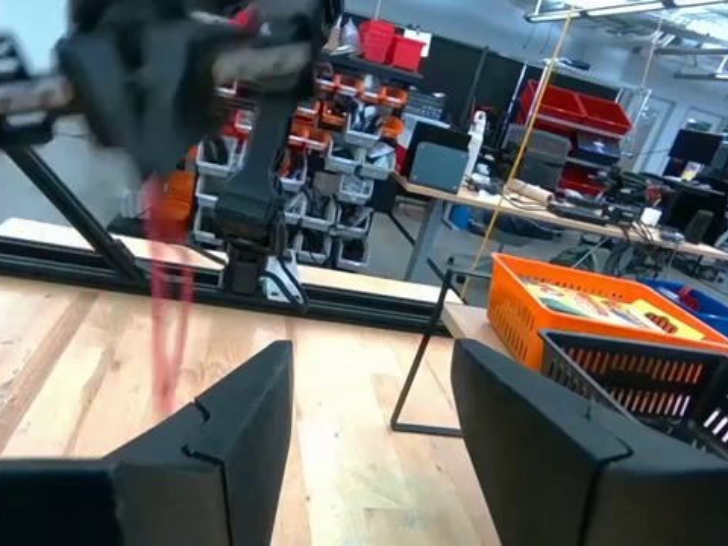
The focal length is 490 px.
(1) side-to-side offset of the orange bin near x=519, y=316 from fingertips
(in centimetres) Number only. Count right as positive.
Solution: 13.4
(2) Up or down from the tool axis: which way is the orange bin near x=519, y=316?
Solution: down
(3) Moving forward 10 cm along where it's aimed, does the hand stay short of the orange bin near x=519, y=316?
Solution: yes
